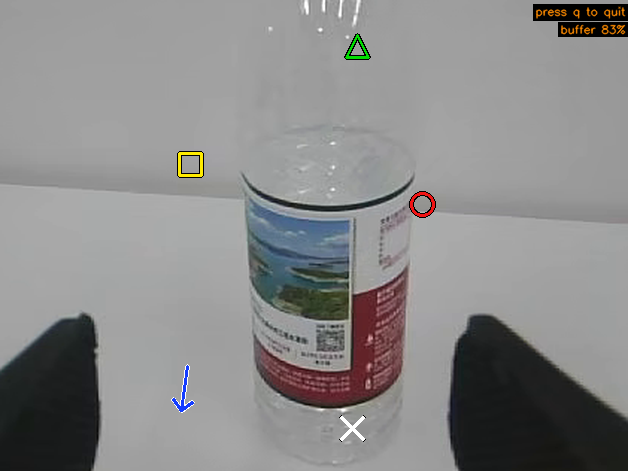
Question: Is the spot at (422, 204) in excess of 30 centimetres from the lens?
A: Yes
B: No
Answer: A

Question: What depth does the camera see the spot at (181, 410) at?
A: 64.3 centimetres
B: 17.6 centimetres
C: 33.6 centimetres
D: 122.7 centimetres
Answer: C

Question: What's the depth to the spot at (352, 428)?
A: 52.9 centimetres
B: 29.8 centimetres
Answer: B

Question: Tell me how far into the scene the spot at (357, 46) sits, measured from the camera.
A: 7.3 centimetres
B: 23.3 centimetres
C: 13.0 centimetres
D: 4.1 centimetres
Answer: B

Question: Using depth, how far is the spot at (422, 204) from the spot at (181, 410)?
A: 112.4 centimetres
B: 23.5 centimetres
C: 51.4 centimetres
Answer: B

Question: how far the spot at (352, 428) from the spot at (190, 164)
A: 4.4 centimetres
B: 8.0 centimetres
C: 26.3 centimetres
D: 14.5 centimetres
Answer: C

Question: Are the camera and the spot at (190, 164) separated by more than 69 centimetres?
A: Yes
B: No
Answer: B

